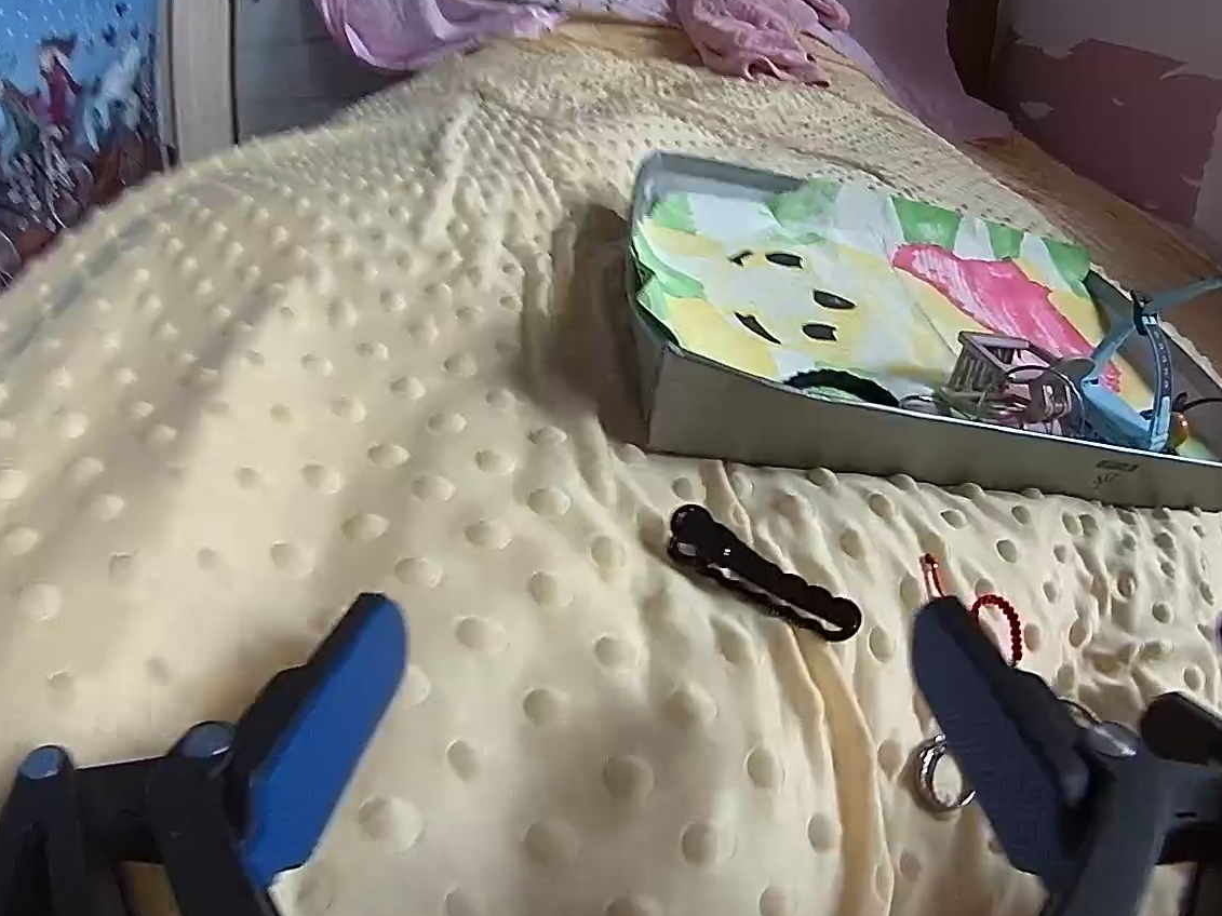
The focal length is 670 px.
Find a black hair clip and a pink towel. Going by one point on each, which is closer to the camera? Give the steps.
Black hair clip: pixel (763, 588), depth ≈ 16.3 cm
Pink towel: pixel (757, 13), depth ≈ 107.1 cm
Depths: 16.3 < 107.1
Closer: black hair clip
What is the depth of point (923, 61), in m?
1.51
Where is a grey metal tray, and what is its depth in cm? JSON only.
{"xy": [887, 440], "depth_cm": 20.4}
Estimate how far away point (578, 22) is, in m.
1.10
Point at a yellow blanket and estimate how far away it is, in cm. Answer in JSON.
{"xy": [239, 423], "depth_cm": 14.7}
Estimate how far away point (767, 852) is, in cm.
11.4
